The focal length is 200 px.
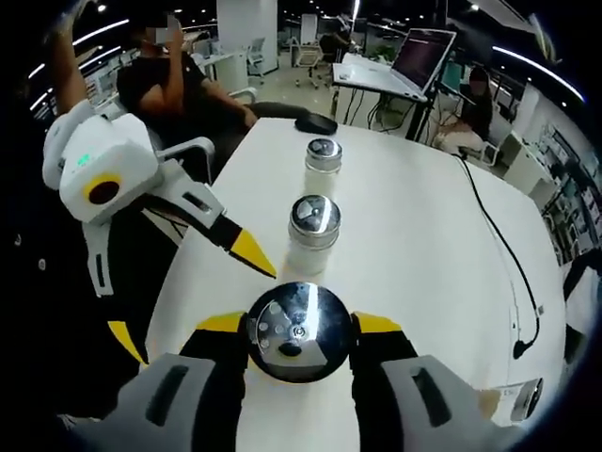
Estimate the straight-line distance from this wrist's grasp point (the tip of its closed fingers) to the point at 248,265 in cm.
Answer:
6.4

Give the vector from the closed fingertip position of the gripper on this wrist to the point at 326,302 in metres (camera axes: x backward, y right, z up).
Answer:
(0.030, 0.004, 0.015)

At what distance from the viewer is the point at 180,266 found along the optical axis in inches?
8.81

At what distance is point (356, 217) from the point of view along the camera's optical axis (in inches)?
11.00

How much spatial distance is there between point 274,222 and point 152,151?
190 mm

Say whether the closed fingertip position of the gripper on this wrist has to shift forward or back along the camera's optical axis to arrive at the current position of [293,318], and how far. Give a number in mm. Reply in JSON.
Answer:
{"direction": "back", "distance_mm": 36}

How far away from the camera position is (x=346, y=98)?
1.552m

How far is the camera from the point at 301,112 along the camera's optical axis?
838 mm

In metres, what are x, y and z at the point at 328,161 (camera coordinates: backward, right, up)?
(-0.225, 0.036, 0.076)

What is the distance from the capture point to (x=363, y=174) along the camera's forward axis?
33.8 cm

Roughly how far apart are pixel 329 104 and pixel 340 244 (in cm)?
277.5

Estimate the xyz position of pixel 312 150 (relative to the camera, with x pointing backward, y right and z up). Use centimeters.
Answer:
(-22.8, 1.8, 9.2)

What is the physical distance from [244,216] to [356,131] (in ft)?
1.157

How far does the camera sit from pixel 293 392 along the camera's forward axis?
0.149 meters

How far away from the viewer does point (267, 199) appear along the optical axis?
0.295 meters

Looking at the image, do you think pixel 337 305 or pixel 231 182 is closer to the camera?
pixel 337 305

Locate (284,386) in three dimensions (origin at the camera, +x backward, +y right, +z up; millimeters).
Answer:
(-153, -14, -164)

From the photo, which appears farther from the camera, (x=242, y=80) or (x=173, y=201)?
(x=242, y=80)

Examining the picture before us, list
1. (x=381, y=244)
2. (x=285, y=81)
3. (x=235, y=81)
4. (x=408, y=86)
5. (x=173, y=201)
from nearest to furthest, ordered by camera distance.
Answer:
(x=173, y=201), (x=381, y=244), (x=408, y=86), (x=235, y=81), (x=285, y=81)

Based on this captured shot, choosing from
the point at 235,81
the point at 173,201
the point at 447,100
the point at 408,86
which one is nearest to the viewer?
the point at 173,201

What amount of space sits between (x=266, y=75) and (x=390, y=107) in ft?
9.470

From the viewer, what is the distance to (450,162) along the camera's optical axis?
404 millimetres

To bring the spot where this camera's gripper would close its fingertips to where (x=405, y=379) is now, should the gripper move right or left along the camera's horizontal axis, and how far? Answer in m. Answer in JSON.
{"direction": "right", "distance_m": 0.023}

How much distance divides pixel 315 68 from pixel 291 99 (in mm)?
1371

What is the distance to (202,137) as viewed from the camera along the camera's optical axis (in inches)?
22.23

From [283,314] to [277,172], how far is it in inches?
10.87

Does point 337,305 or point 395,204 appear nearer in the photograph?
point 337,305
